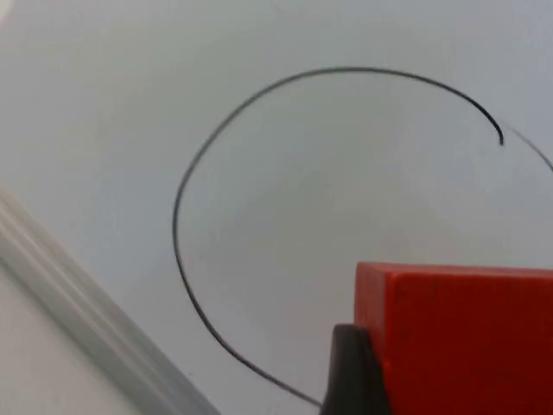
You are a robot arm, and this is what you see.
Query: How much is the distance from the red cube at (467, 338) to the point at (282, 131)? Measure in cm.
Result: I'd say 11.4 cm.
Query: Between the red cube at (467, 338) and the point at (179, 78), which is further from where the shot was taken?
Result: the point at (179, 78)
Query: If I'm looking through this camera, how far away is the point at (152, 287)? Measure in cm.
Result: It's about 18.6 cm away.
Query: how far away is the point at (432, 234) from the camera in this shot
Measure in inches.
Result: That's 7.4 in.
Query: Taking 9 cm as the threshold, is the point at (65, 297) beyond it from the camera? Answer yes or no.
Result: Yes
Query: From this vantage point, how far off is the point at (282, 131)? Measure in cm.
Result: I'd say 19.3 cm.
